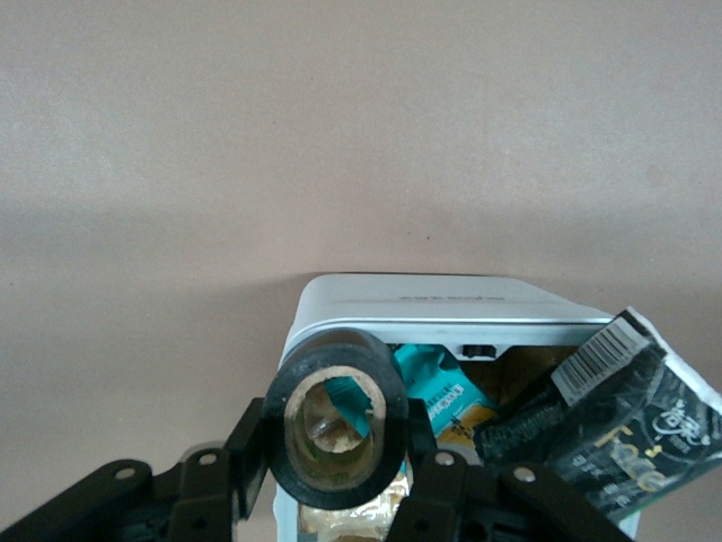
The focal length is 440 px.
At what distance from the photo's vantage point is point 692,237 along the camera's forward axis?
283mm

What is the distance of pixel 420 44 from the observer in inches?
9.69

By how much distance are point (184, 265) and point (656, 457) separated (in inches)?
9.48

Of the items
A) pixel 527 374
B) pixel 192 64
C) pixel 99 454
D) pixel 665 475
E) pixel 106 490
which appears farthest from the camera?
pixel 99 454

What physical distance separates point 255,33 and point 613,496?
0.26m

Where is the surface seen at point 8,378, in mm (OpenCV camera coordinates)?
(-217, 63, 264)

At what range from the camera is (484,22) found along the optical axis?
24.7cm

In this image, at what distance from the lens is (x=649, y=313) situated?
292 mm

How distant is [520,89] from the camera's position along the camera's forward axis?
256mm

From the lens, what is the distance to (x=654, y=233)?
0.28 meters

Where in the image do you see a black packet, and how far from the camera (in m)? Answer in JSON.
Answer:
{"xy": [609, 419], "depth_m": 0.129}

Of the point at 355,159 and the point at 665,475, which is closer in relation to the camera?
the point at 665,475

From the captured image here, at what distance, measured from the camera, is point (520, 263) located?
0.907ft

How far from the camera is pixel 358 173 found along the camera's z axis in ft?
0.84

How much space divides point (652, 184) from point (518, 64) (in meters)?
0.12

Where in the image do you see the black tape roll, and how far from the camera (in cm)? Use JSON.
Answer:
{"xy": [340, 492], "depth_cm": 13.7}

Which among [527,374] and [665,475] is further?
[527,374]

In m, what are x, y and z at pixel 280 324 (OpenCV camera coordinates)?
(-0.052, 0.030, 0.271)

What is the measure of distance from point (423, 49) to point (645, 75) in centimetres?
13.6
